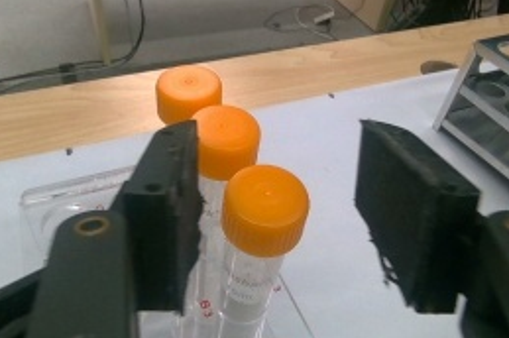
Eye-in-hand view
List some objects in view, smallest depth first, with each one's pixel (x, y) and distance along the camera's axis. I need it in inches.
- orange-capped plastic tube: [266, 209]; 3.9 in
- orange-capped plastic tube: [228, 138]; 4.5 in
- orange-capped plastic tube: [181, 91]; 5.1 in

